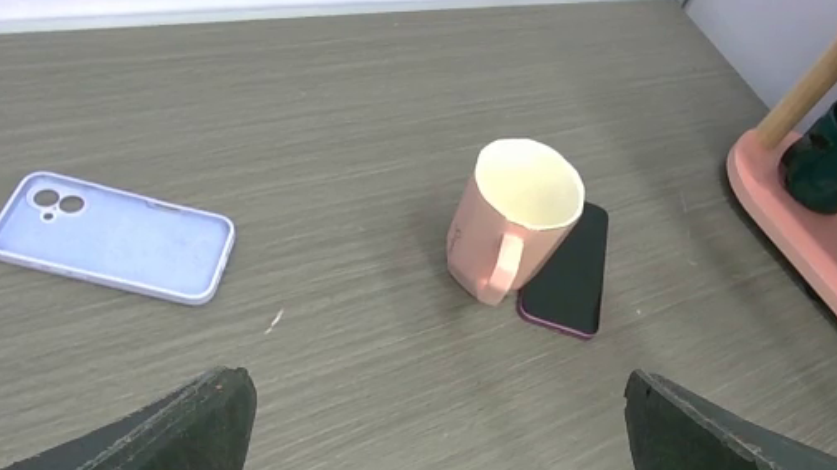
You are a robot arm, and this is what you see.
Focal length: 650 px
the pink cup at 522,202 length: 12.0 cm
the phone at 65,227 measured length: 15.3 cm
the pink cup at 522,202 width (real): 7.4 cm
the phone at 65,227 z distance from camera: 45.5 cm
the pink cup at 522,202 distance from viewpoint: 47.0 cm
